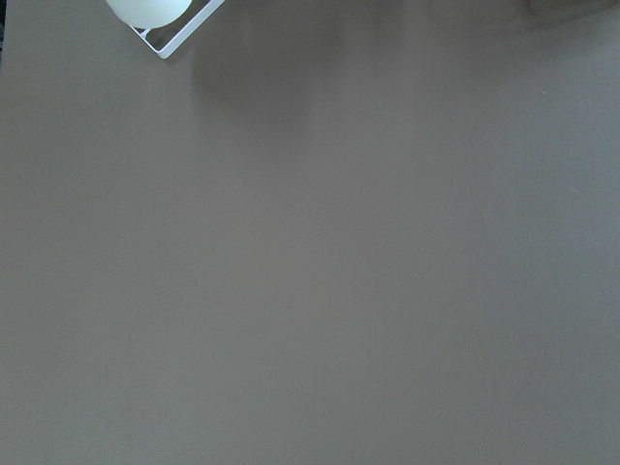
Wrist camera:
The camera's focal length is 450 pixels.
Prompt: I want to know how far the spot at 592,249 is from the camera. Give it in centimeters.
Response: Approx. 39.6 cm.

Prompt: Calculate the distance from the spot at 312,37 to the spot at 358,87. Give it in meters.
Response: Approx. 0.065 m.

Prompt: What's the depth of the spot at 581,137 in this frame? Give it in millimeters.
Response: Approx. 400 mm.

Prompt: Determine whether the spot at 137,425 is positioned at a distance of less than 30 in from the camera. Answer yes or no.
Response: Yes.

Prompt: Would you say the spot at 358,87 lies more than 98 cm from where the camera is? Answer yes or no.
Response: No.

